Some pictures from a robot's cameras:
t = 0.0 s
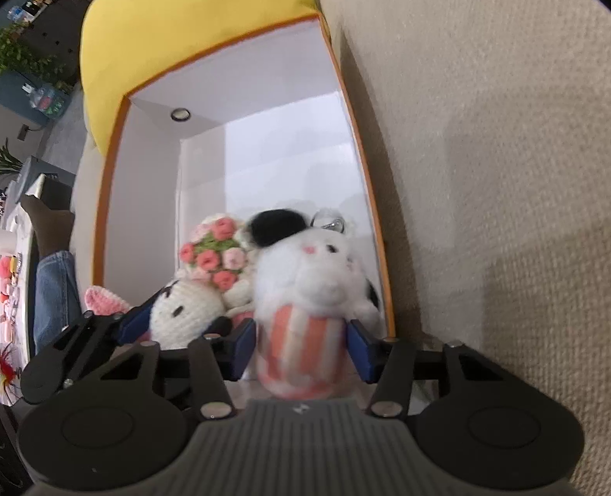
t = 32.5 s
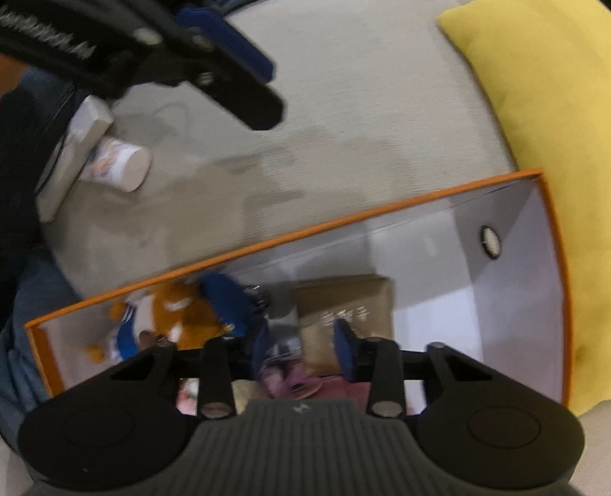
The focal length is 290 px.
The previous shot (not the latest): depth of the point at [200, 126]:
12.1 in
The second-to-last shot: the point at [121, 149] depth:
8.4 in
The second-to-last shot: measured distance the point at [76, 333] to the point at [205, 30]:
13.4 in
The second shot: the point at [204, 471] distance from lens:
1.4 in
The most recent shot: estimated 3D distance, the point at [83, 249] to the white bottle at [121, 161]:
4.2 in
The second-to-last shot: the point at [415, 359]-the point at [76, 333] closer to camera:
the point at [415, 359]
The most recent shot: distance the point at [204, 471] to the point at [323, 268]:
7.3 in
